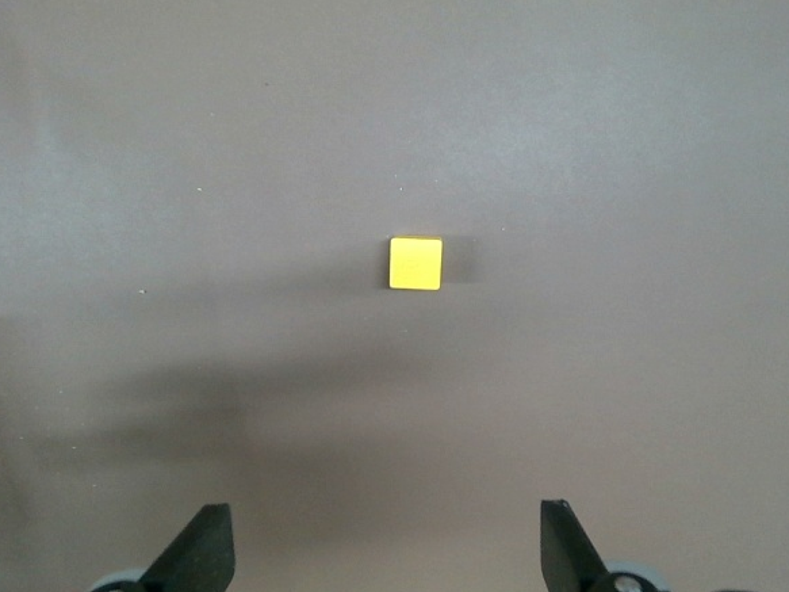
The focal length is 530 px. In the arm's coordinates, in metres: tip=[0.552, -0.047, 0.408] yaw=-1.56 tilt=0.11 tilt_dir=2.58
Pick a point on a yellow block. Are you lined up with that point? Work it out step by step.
Yellow block: pixel (414, 263)
Going straight down, the gripper lands at: (431, 293)
Offset right in the image ≈ -0.015 m
Offset up in the image ≈ 0.038 m
Image right, in the arm's axes = (cos(yaw), sin(yaw)) = (cos(-1.56), sin(-1.56)) = (0.011, -1.000)
Image up, in the arm's axes = (-sin(yaw), cos(yaw)) = (1.000, 0.011)
Move = offset right × image right + offset up × image up = -0.015 × (0.011, -1.000) + 0.038 × (1.000, 0.011) = (0.038, 0.015) m
Target = tip + move = (0.552, -0.047) + (0.038, 0.015) = (0.590, -0.032) m
Length of the move = √(0.038² + 0.015²) = 0.041 m
Lined up (within 0.02 m)? 0.041 ≥ 0.02, so no
